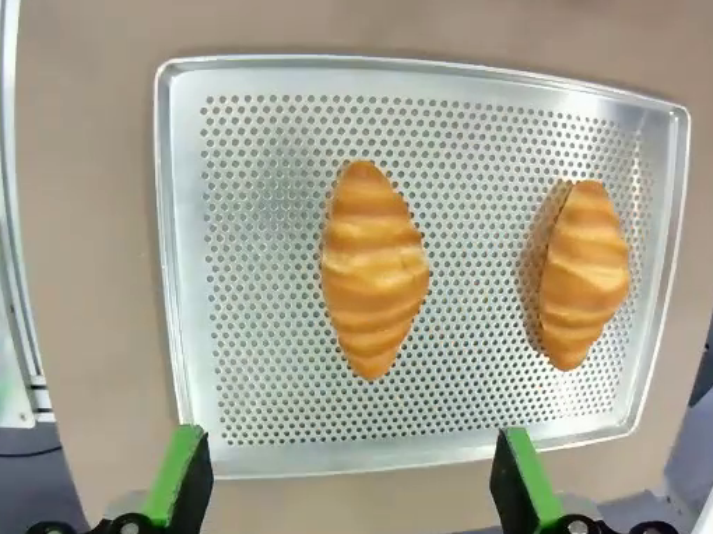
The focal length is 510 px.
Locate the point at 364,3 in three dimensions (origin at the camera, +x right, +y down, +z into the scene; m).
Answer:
(0.005, -0.173, 0.303)

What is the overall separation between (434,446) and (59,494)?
1.50 m

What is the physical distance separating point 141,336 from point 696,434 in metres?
2.09

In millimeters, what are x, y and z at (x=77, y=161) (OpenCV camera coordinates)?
(-187, -73, 303)

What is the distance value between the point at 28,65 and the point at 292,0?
186mm

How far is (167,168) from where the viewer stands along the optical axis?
0.31 m

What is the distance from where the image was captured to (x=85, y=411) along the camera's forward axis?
1.144ft

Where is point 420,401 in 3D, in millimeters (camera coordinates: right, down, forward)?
(50, 105, 384)

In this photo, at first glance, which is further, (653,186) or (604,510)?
(604,510)

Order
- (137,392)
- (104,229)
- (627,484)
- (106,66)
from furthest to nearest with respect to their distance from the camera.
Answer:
1. (627,484)
2. (137,392)
3. (104,229)
4. (106,66)

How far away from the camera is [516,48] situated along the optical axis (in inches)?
12.74

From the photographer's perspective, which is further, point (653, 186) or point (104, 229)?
point (653, 186)

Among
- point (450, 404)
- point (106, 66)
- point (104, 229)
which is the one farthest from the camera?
point (450, 404)

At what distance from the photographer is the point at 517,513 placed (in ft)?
0.35

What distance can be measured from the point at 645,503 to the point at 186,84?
218.6cm

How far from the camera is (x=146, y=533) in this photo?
8.4 centimetres

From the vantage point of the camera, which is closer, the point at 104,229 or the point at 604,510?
the point at 104,229

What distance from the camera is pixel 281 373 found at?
14.22 inches

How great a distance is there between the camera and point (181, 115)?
305 millimetres

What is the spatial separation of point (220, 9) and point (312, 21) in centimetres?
6.1

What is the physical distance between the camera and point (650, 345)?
1.308ft

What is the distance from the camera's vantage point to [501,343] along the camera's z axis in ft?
1.25

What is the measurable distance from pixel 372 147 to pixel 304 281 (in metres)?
0.10
